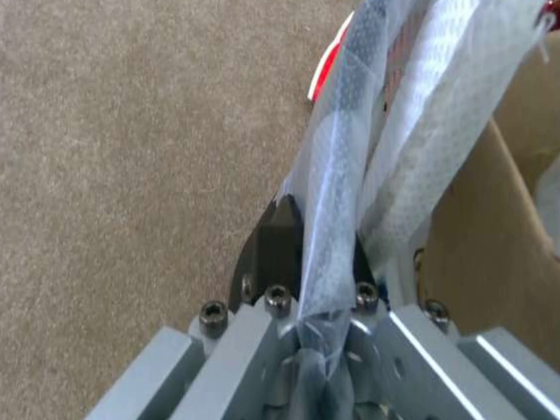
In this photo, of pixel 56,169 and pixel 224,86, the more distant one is pixel 224,86.
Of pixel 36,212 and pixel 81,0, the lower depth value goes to pixel 36,212.
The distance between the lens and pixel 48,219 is 317 millimetres.
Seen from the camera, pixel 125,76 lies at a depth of 397 millimetres.
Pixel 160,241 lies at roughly 340 millimetres from the camera.
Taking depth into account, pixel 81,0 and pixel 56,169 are 194 millimetres apart.
